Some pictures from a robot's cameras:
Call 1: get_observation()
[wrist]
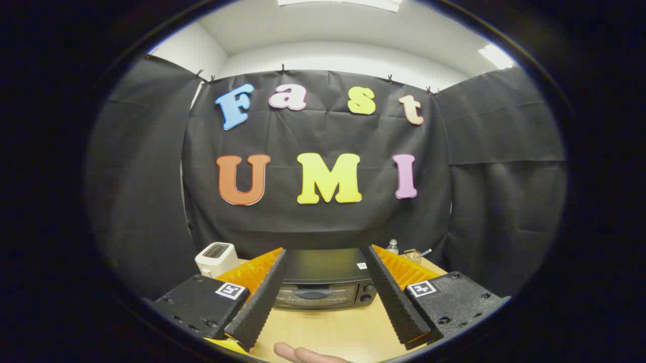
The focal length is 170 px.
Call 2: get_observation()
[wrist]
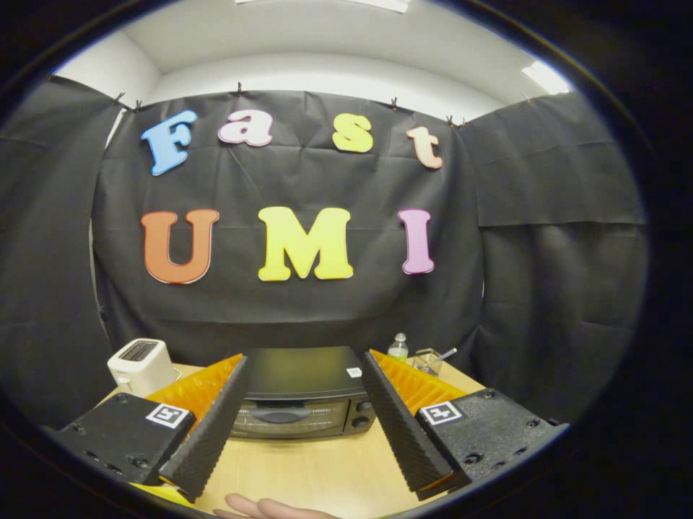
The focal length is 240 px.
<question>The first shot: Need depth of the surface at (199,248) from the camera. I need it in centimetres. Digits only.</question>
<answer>71.6</answer>
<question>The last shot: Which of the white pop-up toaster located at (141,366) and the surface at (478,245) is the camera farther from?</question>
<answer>surface at (478,245)</answer>
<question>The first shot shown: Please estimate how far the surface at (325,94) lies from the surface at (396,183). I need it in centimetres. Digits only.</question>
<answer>75.8</answer>
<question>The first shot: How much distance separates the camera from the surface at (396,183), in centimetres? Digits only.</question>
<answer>87.8</answer>
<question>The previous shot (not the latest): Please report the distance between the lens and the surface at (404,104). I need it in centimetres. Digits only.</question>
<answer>94.2</answer>
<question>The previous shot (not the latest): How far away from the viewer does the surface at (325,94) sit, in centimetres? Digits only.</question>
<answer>87.1</answer>
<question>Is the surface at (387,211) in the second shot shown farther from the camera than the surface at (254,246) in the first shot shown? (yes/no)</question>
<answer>yes</answer>
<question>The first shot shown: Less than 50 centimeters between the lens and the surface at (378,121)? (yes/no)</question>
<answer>no</answer>
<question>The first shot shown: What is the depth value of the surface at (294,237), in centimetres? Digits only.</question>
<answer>79.3</answer>
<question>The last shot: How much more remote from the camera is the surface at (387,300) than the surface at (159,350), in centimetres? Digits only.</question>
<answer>43.8</answer>
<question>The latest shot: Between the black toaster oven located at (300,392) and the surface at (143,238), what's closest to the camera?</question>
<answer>black toaster oven located at (300,392)</answer>
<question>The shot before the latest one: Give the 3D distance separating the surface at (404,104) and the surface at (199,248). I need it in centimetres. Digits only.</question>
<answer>174.6</answer>
